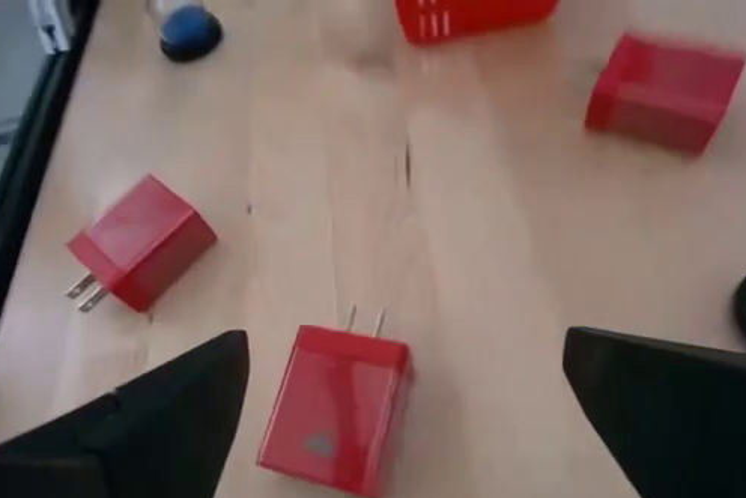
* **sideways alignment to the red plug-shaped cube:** left by 0.022 m
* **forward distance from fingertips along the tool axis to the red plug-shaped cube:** 0.052 m
